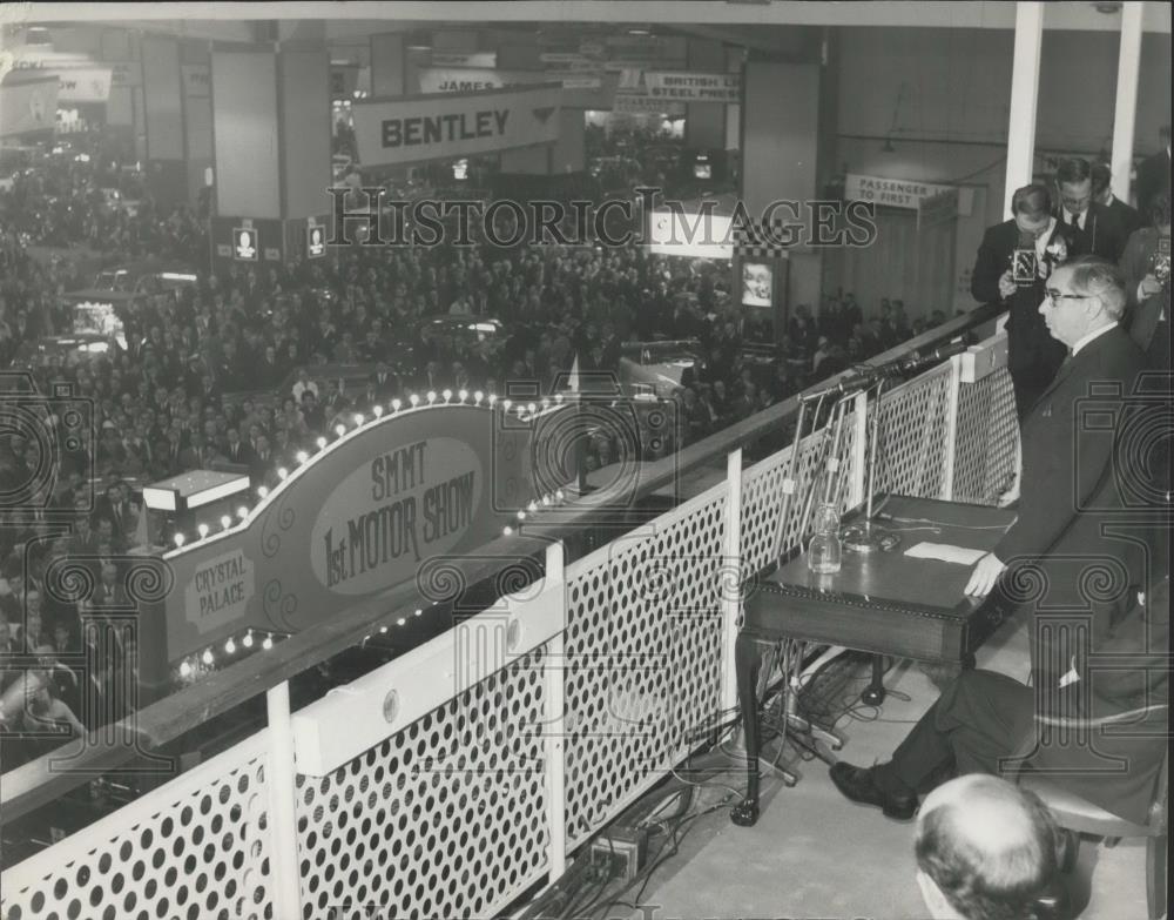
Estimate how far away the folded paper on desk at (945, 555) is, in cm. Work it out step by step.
Endpoints: (908, 548), (982, 558)
True span: about 22.3 cm
Span in the image = sqrt((982 - 908)^2 + (558 - 548)^2) = 75 px
Focal length: about 1450 px
Depth = focal length * true span / span in the image = 1450 * 22.3 / 75 = 431.1 cm
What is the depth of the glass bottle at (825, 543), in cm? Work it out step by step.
Endpoints: (825, 503), (824, 574)
True span: about 20.8 cm
Span in the image = sqrt((825 - 824)^2 + (574 - 503)^2) = 71 px
Depth = focal length * true span / span in the image = 1450 * 20.8 / 71 = 424.8 cm
